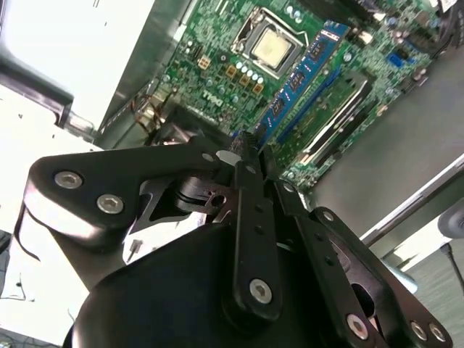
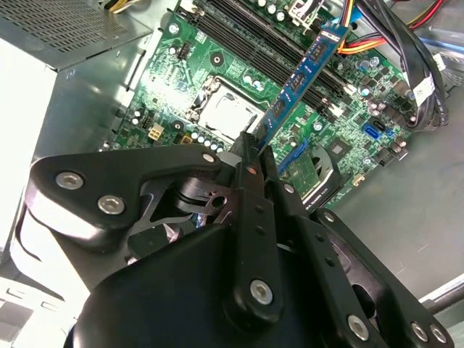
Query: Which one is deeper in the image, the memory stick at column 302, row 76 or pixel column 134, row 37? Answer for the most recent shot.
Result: Pixel column 134, row 37.
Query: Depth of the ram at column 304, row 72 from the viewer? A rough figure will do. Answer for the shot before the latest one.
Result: 147 mm.
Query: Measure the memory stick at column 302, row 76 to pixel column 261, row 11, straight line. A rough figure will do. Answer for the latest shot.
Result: 109 mm.
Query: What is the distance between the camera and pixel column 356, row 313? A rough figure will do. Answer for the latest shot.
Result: 72 mm.
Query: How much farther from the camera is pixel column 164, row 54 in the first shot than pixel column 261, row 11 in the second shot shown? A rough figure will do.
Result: 94 mm.
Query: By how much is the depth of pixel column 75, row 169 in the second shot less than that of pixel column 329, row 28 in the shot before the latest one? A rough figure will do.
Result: 63 mm.
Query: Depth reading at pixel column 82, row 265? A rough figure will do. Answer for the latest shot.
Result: 69 mm.
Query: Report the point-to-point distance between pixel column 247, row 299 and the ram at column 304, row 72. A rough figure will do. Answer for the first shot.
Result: 120 mm.
